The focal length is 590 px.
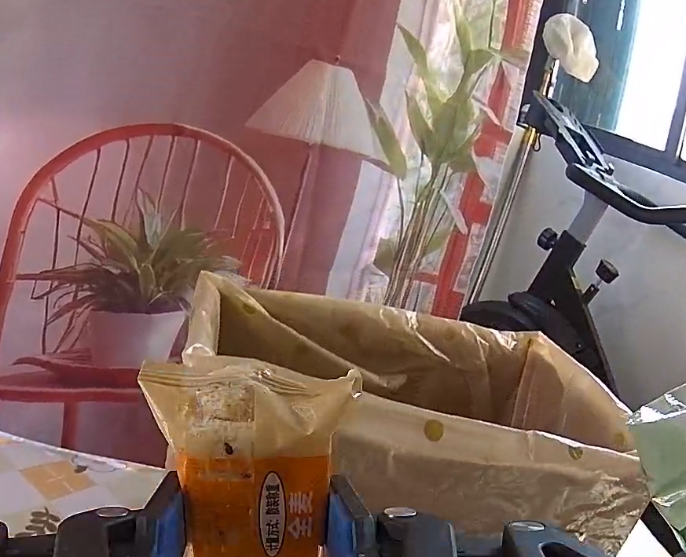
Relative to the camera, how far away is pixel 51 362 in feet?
2.223

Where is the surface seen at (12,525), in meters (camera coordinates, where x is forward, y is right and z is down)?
(0.392, -0.265, 0.198)

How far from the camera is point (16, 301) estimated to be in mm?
618

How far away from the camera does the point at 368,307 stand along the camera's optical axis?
18.63 inches

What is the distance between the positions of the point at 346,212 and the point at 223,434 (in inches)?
31.72

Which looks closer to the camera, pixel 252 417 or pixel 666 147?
pixel 252 417

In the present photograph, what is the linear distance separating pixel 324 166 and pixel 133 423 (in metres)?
0.465

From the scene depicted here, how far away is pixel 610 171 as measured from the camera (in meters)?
1.304

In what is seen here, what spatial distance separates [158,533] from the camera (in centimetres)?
9.6

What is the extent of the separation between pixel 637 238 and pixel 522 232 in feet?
1.179

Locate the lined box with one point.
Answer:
(422, 437)

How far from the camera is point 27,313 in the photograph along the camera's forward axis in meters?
0.634

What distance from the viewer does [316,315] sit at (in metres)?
0.466

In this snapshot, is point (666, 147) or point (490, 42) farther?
point (666, 147)

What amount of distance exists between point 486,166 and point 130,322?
729 mm

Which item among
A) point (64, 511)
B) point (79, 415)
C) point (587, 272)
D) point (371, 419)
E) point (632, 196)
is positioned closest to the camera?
point (371, 419)

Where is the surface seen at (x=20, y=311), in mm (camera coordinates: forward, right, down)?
(629, -384, 33)

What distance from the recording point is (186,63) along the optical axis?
65.8 centimetres
